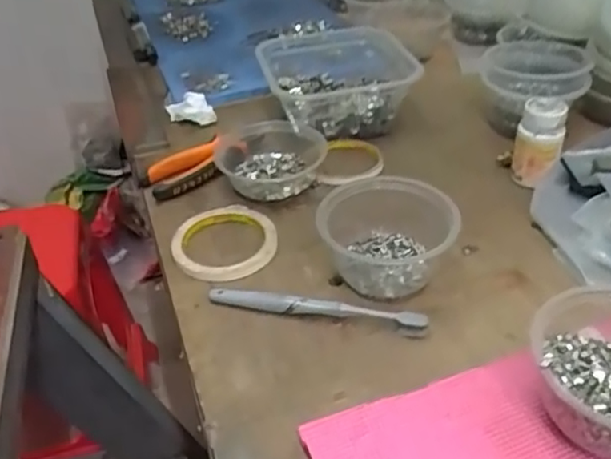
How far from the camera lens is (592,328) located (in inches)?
18.68

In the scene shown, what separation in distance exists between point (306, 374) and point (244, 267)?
0.125 metres

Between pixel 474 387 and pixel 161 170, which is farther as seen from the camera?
pixel 161 170

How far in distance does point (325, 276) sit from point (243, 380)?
0.128 m

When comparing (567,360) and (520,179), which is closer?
(567,360)

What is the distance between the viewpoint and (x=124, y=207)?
63.92 inches

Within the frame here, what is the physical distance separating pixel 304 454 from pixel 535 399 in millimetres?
159

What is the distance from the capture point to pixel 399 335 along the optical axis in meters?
0.488

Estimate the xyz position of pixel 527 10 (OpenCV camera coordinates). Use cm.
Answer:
(27.5, -27.1, 76.8)

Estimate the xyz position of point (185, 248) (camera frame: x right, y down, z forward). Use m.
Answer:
(-0.110, 0.018, 0.570)

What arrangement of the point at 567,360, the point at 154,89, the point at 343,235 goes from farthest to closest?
the point at 154,89 → the point at 343,235 → the point at 567,360

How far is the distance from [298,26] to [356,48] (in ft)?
0.608

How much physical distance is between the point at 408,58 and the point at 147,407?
61.0 centimetres

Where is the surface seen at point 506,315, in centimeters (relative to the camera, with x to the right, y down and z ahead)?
(16.4, 7.0, 50.8)

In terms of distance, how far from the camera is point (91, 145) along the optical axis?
161.7 cm

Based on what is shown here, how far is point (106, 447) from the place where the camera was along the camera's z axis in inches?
39.33

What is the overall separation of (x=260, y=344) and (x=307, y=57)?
0.451m

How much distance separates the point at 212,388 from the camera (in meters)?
0.458

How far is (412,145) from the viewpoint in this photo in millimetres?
747

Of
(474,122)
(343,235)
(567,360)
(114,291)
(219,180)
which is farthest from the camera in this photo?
(114,291)

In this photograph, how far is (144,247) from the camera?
159.3 cm

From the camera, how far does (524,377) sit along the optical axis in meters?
0.433

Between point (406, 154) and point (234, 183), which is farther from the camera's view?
point (406, 154)
